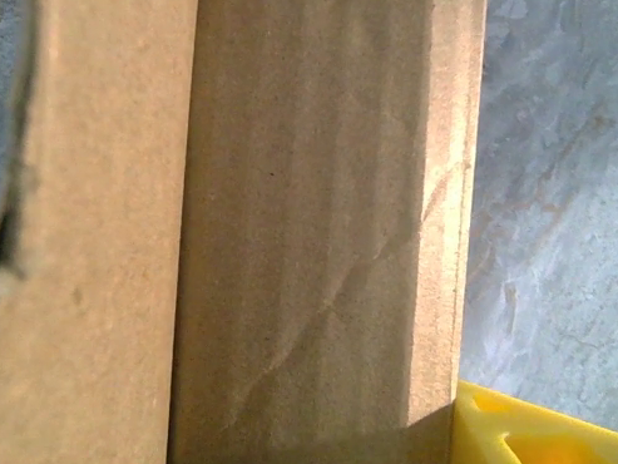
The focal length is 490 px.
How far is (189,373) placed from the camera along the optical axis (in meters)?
0.079

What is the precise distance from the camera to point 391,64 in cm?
7.7

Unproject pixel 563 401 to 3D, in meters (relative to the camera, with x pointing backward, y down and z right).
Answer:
(-0.244, 0.083, 0.124)

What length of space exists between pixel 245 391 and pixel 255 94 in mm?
47

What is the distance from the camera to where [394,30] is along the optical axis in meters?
0.077

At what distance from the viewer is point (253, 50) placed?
79 mm

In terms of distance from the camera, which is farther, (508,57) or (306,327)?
(508,57)

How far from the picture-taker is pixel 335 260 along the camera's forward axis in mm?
77

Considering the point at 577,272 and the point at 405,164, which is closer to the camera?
the point at 405,164

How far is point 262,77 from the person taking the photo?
3.11 inches

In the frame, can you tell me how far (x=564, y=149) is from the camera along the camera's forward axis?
0.249m

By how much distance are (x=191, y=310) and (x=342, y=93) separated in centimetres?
4.2

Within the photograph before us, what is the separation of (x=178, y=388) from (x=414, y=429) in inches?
1.48

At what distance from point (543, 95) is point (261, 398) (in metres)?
0.233

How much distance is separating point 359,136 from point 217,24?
3.0 cm

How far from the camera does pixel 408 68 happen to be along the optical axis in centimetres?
7.6

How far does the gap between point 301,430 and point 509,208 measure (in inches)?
7.90

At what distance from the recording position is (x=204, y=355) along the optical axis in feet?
0.257

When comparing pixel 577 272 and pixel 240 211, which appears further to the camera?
pixel 577 272

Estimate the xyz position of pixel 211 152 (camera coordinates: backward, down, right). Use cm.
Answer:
(-8.0, -1.3, -1.6)

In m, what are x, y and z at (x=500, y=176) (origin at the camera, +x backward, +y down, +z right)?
(-0.246, -0.027, 0.094)
